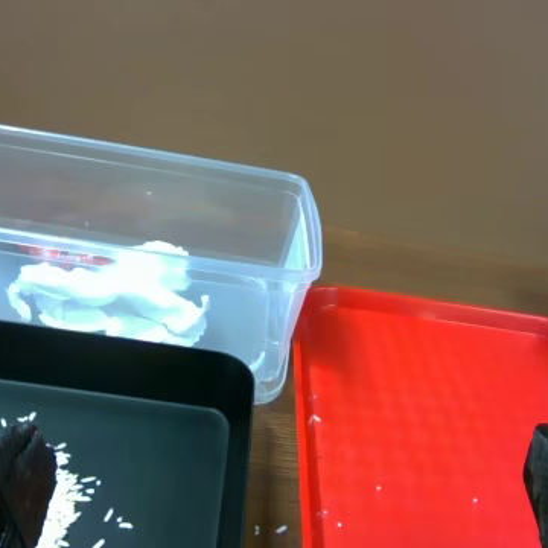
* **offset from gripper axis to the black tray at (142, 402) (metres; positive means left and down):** [+0.095, +0.142]
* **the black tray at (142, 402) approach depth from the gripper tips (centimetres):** 17.9
